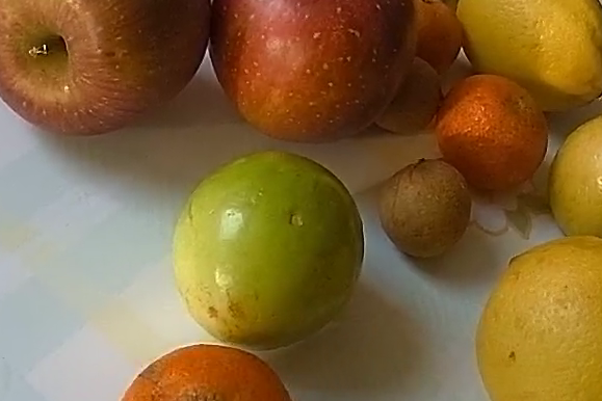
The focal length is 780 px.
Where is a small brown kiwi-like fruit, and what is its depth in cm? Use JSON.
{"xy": [424, 208], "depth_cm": 20.9}
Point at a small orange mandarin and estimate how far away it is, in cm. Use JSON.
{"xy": [492, 132], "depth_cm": 22.6}
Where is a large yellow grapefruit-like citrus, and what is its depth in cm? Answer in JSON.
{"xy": [587, 351], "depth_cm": 16.1}
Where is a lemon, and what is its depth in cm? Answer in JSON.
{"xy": [533, 28], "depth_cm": 24.3}
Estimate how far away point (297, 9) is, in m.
0.197
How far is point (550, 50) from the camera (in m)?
0.242
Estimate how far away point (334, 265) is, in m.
0.175
